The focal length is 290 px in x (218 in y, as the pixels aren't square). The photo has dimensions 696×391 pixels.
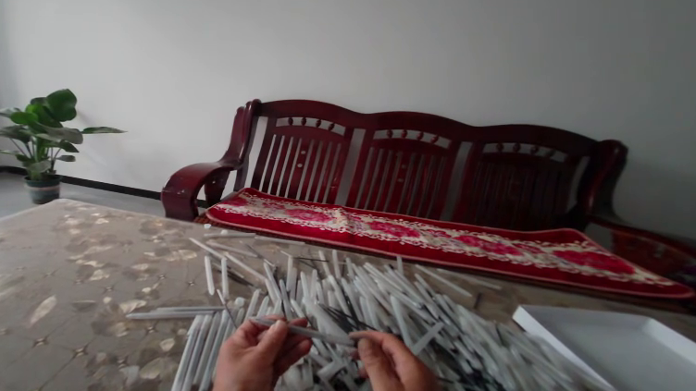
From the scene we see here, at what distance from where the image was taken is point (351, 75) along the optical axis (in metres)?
1.380

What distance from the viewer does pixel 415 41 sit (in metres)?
1.382

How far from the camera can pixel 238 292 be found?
0.498m

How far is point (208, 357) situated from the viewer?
1.207ft

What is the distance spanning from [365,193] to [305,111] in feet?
2.054

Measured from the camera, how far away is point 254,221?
1.037 meters

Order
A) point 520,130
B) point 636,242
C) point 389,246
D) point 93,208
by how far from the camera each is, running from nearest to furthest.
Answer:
point 93,208
point 389,246
point 636,242
point 520,130

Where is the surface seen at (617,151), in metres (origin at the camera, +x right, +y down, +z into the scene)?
(1.112, -0.261, 1.496)

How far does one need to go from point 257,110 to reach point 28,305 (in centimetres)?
130.1

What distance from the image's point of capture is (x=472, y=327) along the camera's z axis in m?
0.526

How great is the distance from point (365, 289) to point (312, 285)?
96 mm

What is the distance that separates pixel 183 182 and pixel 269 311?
727mm

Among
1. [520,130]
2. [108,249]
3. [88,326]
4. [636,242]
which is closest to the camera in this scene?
[88,326]

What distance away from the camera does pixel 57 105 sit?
1210 millimetres

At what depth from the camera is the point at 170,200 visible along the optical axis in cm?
91.1

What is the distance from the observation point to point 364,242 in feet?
3.376

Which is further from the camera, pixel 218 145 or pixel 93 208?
pixel 218 145

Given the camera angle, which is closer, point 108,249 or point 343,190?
point 108,249

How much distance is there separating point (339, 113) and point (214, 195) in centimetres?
80.3

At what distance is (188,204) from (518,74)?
161.0 cm

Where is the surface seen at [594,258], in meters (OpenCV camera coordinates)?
(0.943, 0.320, 1.434)

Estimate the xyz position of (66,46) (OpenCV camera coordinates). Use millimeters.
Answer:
(-1562, -1110, 1244)
